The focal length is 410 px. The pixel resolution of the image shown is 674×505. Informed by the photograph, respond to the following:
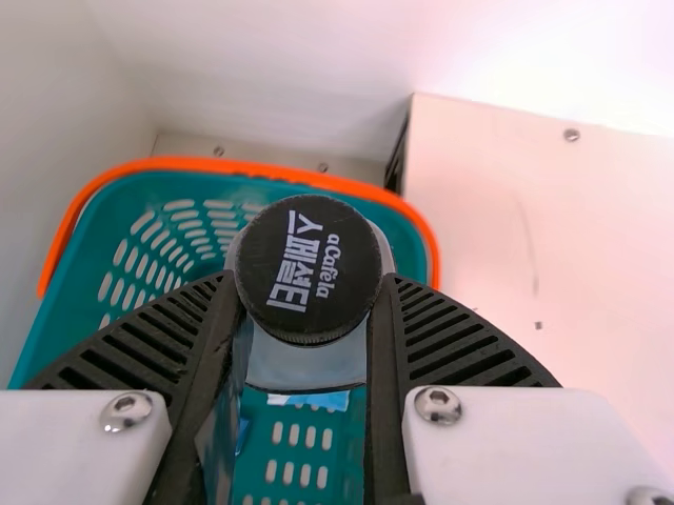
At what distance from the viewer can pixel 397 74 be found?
40.0 cm

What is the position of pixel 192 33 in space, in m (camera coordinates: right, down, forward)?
(-0.136, -0.200, 0.382)

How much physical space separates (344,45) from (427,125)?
4.36 inches

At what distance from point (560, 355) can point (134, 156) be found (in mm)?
498

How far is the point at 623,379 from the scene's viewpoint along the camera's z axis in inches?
13.67

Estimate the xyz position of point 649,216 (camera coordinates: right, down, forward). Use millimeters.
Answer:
(310, -30, 403)

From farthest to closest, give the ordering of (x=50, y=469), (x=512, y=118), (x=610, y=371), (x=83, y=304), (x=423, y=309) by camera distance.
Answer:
1. (x=512, y=118)
2. (x=610, y=371)
3. (x=83, y=304)
4. (x=423, y=309)
5. (x=50, y=469)

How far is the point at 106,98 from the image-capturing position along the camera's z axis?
0.422 meters

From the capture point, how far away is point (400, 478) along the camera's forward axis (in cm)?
6.2

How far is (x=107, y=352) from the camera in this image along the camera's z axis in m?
0.085

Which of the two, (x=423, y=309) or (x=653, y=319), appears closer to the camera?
(x=423, y=309)

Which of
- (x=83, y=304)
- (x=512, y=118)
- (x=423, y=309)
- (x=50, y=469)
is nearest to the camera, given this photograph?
(x=50, y=469)

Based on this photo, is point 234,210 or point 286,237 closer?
point 286,237

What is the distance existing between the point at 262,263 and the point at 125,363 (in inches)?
1.57

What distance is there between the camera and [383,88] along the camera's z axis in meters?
0.421

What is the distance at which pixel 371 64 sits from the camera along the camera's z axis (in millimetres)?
394

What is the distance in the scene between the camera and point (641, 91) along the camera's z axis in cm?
38.1

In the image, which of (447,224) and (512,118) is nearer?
(447,224)

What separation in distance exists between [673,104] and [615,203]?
10.6 centimetres

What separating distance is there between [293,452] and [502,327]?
0.827ft

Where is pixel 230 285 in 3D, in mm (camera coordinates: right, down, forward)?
(-30, 11, 115)

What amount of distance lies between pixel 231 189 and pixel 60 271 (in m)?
0.137

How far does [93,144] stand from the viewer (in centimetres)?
41.5
